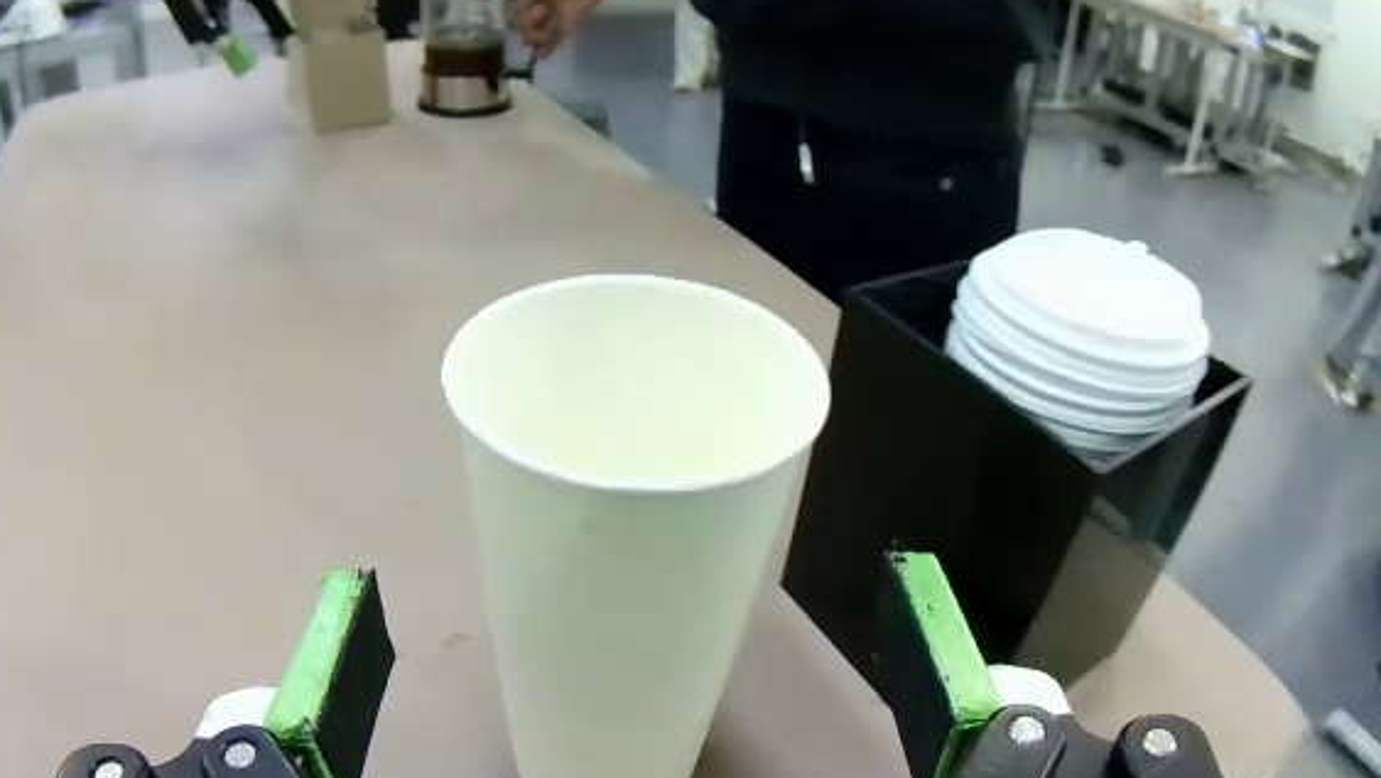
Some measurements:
For the white paper cup, the width is 7 cm.
In camera coordinates, the black box has a depth of 23 cm.
